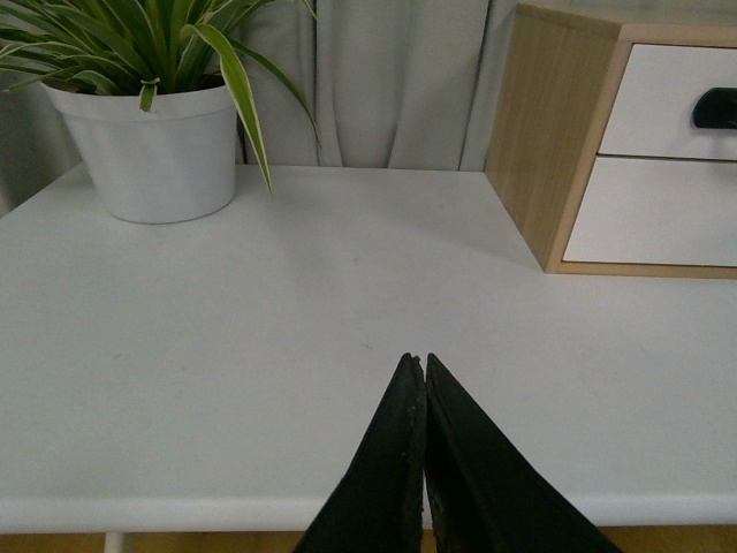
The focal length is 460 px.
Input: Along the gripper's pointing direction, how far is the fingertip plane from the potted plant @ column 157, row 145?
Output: 35.5 cm
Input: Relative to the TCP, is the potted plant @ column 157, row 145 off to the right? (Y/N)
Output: N
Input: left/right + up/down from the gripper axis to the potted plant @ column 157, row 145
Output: left by 20.7 cm; down by 3.5 cm
